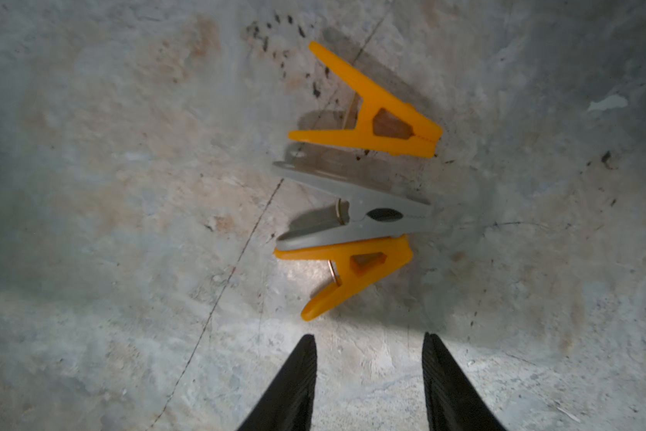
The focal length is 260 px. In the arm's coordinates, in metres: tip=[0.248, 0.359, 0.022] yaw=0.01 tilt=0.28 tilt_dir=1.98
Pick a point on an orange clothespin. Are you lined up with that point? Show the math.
Orange clothespin: pixel (403, 141)
Going straight down, the gripper lands at: (366, 323)
Gap right in the image ≈ 0.012 m
Gap up in the image ≈ 0.069 m
Image right, in the arm's axes = (cos(yaw), sin(yaw)) = (cos(0.01), sin(0.01)) = (1.000, 0.010)
Image up, in the arm's axes = (-sin(yaw), cos(yaw)) = (-0.010, 1.000)
Move = gap right × image right + gap up × image up = 0.012 × (1.000, 0.010) + 0.069 × (-0.010, 1.000) = (0.011, 0.069) m
Target = tip + move = (0.248, 0.359) + (0.011, 0.069) = (0.259, 0.428) m
Length of the move = √(0.011² + 0.069²) = 0.070 m
Lined up (within 0.02 m)? 0.070 ≥ 0.02, so no
